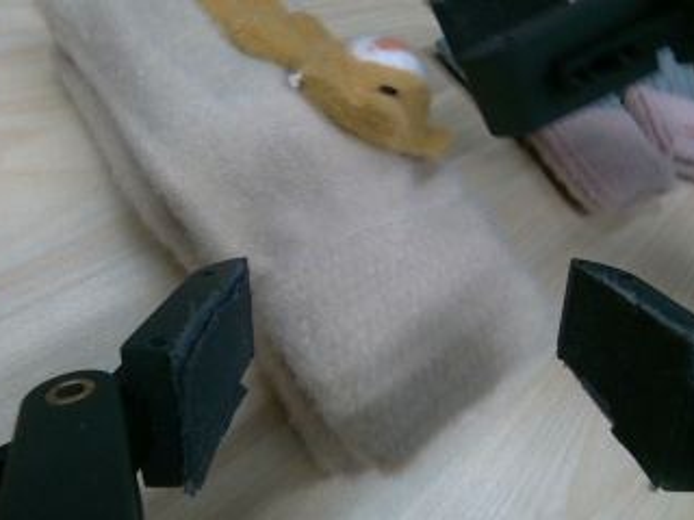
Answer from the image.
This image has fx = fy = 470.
So how far away from us is the cuff located at column 363, row 282 in this picture?
A) 0.180 m B) 0.067 m C) 0.110 m
=> C) 0.110 m
How far apart are pixel column 417, row 382 and the cuff located at column 363, row 282 in real space, point to point?
A) 0.012 m B) 0.026 m
=> B) 0.026 m
Pixel column 5, row 256 — depth?
A) 0.177 m B) 0.085 m C) 0.123 m
=> C) 0.123 m
Which would the camera see as farther away: pixel column 311, row 287 or pixel column 116, row 241?
A) pixel column 116, row 241 B) pixel column 311, row 287
=> A) pixel column 116, row 241
Range to pixel column 406, row 334?
A) 0.055 m B) 0.107 m
=> B) 0.107 m
Find the distance between pixel column 417, row 382 and the camera.
A) 0.246 m B) 0.105 m C) 0.375 m D) 0.161 m
=> B) 0.105 m
Under 0.07 m from the camera, pixel column 44, row 265?
A) Yes B) No
=> B) No
Depth to pixel column 233, row 118, please.
A) 0.232 m B) 0.454 m C) 0.061 m D) 0.119 m
=> D) 0.119 m
